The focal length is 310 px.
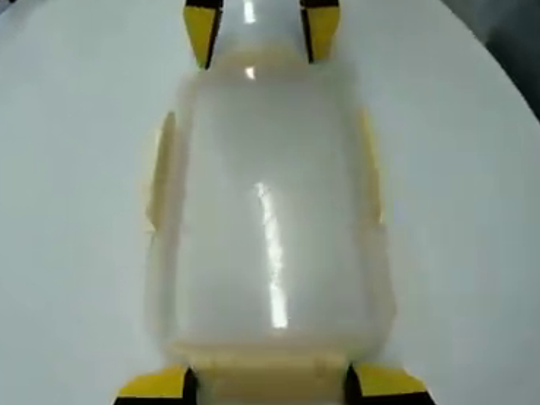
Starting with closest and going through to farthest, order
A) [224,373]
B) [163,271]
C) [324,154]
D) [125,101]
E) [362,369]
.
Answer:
[362,369] < [224,373] < [163,271] < [324,154] < [125,101]

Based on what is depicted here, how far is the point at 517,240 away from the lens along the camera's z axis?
14.0cm

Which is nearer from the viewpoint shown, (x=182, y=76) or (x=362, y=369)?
(x=362, y=369)

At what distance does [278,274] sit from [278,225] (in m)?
0.024

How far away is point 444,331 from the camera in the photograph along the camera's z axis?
4.81 inches

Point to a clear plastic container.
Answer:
(268,217)

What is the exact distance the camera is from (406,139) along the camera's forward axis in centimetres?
17.3

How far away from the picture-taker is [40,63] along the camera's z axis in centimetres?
25.1

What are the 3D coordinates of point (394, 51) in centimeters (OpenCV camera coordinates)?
(9.9, -12.3, 21.5)

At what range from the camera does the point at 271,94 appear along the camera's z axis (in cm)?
19.2

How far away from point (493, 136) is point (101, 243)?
0.260 metres

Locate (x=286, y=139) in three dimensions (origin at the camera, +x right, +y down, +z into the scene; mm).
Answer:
(9, -36, 174)

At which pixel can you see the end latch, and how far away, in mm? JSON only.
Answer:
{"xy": [268, 377], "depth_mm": 117}

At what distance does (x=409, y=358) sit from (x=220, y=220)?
0.114 metres

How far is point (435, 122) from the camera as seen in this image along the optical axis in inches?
7.08

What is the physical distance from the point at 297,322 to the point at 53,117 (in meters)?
0.237

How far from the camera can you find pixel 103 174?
17.1 centimetres

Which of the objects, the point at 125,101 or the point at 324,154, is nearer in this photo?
the point at 324,154

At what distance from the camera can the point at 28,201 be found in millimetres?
166
